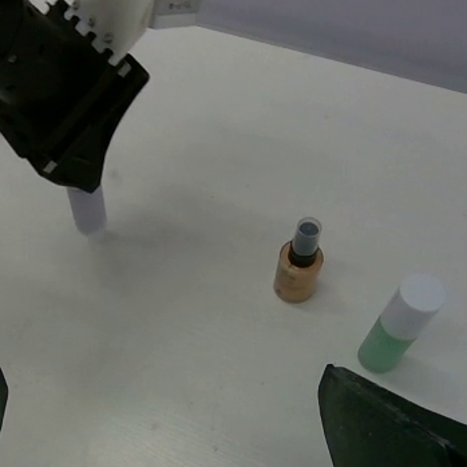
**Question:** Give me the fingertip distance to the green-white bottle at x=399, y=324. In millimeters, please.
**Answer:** That's about 275 mm.

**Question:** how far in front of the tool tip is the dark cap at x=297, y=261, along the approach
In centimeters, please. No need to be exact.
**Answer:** 23 cm ahead.

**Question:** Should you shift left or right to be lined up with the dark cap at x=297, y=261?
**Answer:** Right, as far as I can tell.

